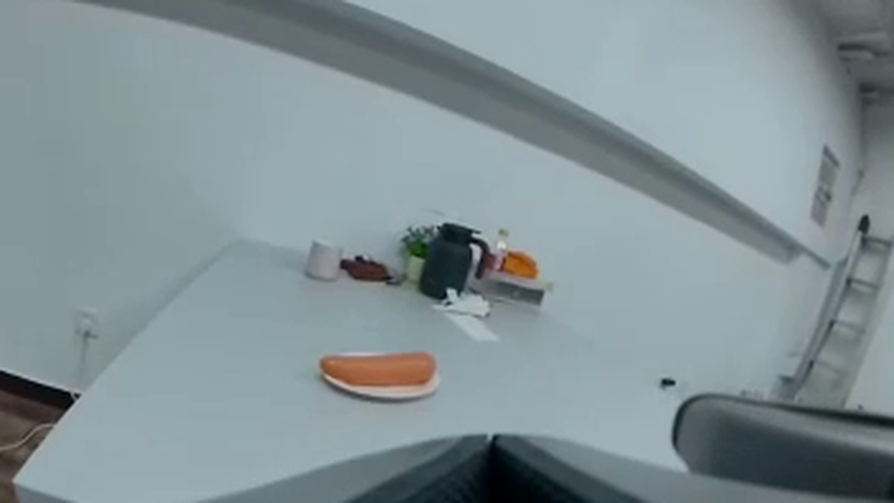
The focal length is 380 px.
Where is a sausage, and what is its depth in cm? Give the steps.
Pixel: (377, 372)
Opposite edges: (323, 369), (435, 369)
Apparent span = 435 - 323 = 112 px
Real span ≈ 15.6 cm
Distance = focal length · real span / apparent span = 380 · 15.6 / 112 = 52.9 cm
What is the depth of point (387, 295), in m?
0.96
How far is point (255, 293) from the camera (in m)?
0.69
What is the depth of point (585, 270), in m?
1.57
